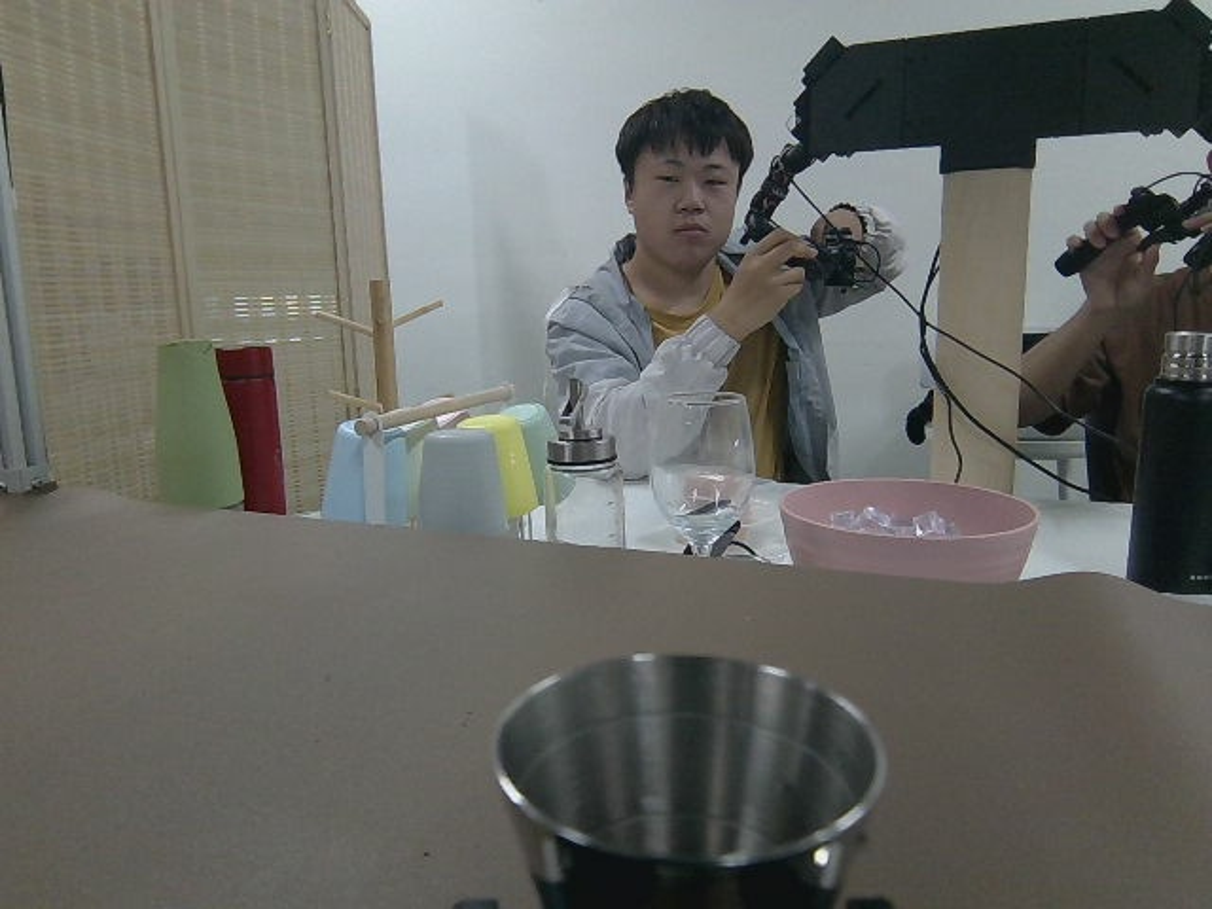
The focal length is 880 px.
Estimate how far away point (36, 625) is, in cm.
47.0
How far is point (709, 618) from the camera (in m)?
0.45
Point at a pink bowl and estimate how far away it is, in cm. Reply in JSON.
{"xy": [978, 544], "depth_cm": 61.1}
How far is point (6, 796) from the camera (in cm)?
30.7
